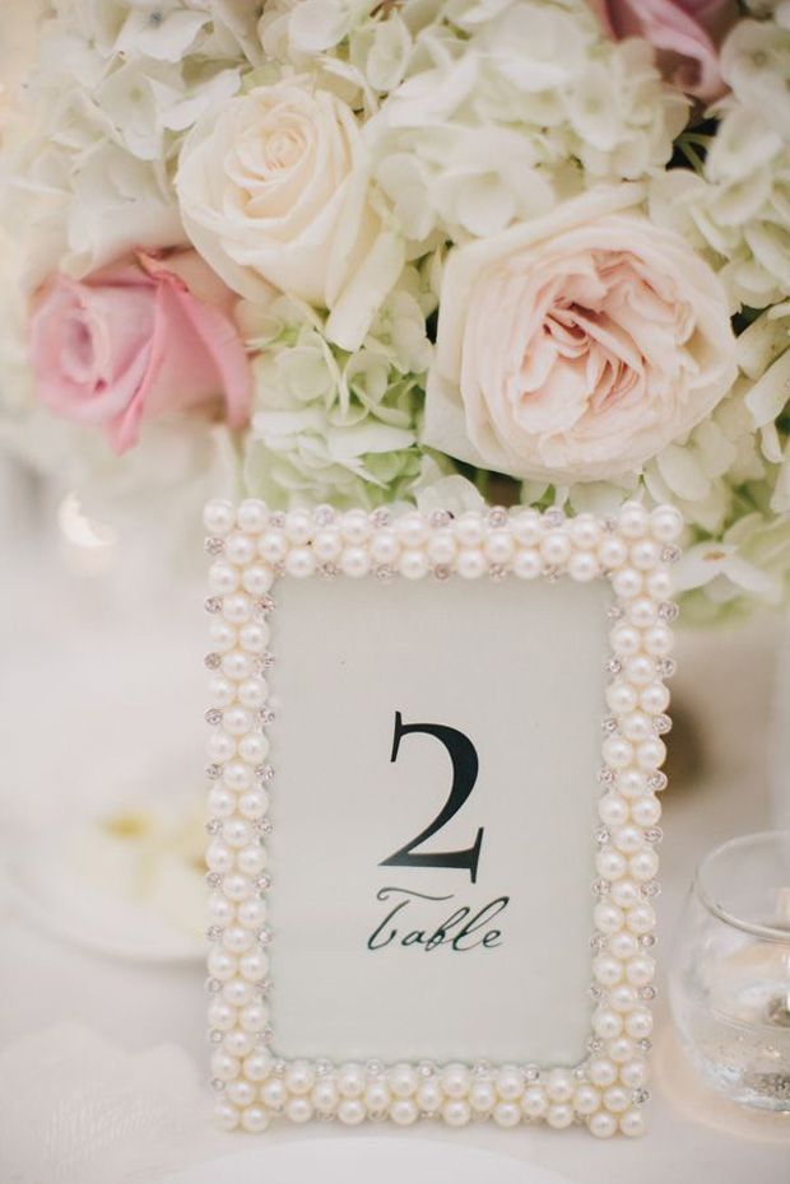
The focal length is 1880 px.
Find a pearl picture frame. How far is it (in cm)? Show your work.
Pixel: (618, 831)
Edge pixels: (430, 1117), (445, 516)
Span in pixels = sqrt((445 - 430)**2 + (1117 - 516)**2) = 601 px
Physical span ~ 17.4 cm
Distance = focal length * physical span / span in pixels = 1880 * 17.4 / 601 = 54.4 cm
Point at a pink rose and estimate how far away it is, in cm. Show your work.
Pixel: (576, 343)
Edge pixels: (423, 427), (714, 274)
Span in pixels = sqrt((714 - 423)**2 + (427 - 274)**2) = 329 px
Physical span ~ 9.8 cm
Distance = focal length * physical span / span in pixels = 1880 * 9.8 / 329 = 56.0 cm
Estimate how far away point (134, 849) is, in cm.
68.8
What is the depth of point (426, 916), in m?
0.555
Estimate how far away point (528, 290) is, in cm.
55.2
